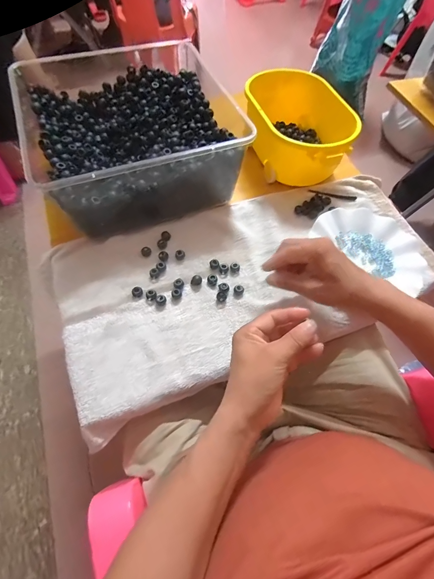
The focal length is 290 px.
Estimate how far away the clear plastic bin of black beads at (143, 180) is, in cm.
48.6
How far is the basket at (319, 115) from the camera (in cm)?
55.8
